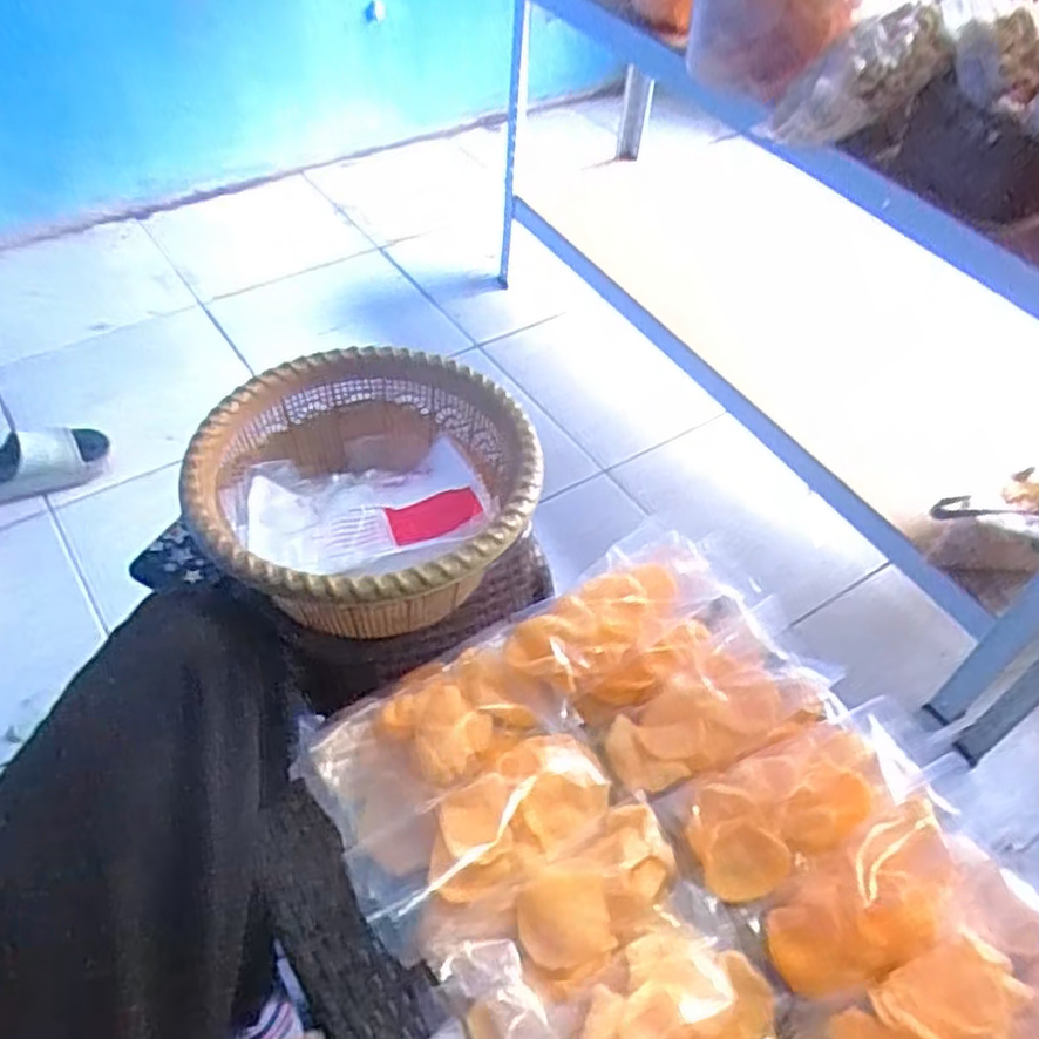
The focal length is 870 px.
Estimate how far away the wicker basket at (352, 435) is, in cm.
71.9
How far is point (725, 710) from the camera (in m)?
0.629
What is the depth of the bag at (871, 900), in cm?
55.6
